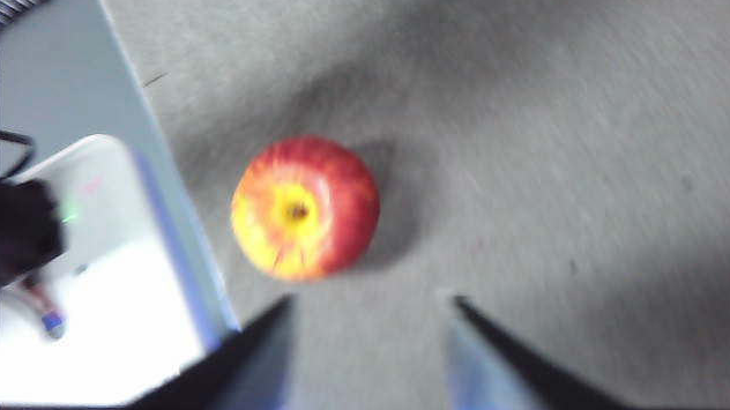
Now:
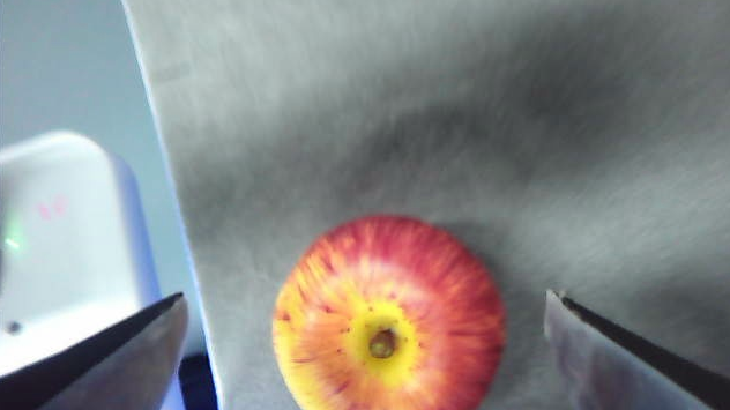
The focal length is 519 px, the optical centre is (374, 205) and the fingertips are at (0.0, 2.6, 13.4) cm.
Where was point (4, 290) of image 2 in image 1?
[68, 246]
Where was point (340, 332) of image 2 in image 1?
[267, 207]
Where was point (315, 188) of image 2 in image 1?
[264, 138]
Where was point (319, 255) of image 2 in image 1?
[251, 166]
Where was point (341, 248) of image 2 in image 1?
[262, 159]
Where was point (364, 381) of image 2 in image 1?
[286, 234]
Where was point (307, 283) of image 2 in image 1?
[246, 182]
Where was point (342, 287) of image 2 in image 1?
[266, 181]
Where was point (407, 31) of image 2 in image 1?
[311, 15]
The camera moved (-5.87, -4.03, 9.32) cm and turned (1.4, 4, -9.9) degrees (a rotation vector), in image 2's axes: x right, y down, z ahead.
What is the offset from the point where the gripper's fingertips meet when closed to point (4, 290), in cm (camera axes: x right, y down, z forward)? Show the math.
In image 1: (68, 246)
Lens distortion: small
With the camera's turn undone = (68, 246) rotated by (-1.4, -4, 9.9) degrees = (13, 202)
Shift in y = 202 − 290 = -88 px
Pixels from centre = 202 − 205 = -3 px
Depth = (focal length × move down − pixels from centre × move ahead) ÷ shift = (519 × (-4.03) − (-3) × 9.32) ÷ (-88) = (-2091.57 − (-27.96)) ÷ (-88) = -2063.61 ÷ (-88) = 23.5 cm
Right of the camera = (x − centre x) × depth ÷ focal length = (4 − 374) × 23.5 ÷ 519 = -16.8 cm
Down from the camera = (y − centre y) × depth ÷ focal length = (290 − 205) × 23.5 ÷ 519 = 3.8 cm
From the fingertips = (right, down, depth) − fingertips = (-16.8, 3.8, 23.5) − (0.0, 2.6, 13.4) = (-16.8, 1.2, 10.1) cm
Would closing now pinch that exact spot? no
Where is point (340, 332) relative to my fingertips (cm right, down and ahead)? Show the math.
In image 1: (267, 207)
Lens distortion: small
With the camera's turn undone = (267, 207) rotated by (-1.4, -4, 9.9) degrees = (229, 198)
Shift in y = 198 − 332 = -134 px
Pixels from centre = 198 − 205 = -7 px
Depth = (focal length × move down − pixels from centre × move ahead) ÷ shift = (519 × (-4.03) − (-7) × 9.32) ÷ (-134) = (-2091.57 − (-65.24)) ÷ (-134) = -2026.33 ÷ (-134) = 15.1 cm
Right of the camera = (x − centre x) × depth ÷ focal length = (340 − 374) × 15.1 ÷ 519 = -1.0 cm
Down from the camera = (y − centre y) × depth ÷ focal length = (332 − 205) × 15.1 ÷ 519 = 3.7 cm
From the fingertips = (right, down, depth) − fingertips = (-1.0, 3.7, 15.1) − (0.0, 2.6, 13.4) = (-1.0, 1.1, 1.7) cm
Would closing now pinch that exact spot? maybe
